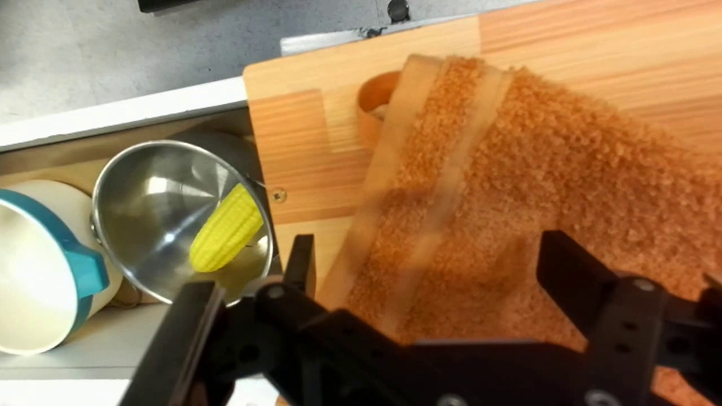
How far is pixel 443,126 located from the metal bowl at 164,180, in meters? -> 0.224 metres
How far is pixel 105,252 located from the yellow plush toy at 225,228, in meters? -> 0.090 metres
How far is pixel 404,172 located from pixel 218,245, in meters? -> 0.182 metres
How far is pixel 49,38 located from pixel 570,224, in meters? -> 1.082 metres
